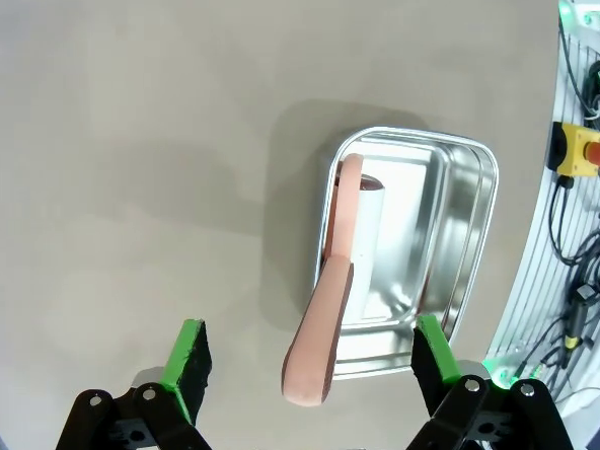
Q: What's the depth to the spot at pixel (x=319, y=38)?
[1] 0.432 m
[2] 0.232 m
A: [2] 0.232 m
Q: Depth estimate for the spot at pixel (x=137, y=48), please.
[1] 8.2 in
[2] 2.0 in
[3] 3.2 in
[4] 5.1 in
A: [1] 8.2 in
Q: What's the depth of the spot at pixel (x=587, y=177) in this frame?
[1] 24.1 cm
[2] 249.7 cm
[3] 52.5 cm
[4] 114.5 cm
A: [3] 52.5 cm
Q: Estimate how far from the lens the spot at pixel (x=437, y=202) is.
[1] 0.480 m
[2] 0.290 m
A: [2] 0.290 m
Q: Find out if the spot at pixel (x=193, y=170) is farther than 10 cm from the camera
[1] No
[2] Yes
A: [2] Yes
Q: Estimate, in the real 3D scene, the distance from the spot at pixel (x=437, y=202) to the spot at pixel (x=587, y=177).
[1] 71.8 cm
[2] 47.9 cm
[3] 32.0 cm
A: [2] 47.9 cm
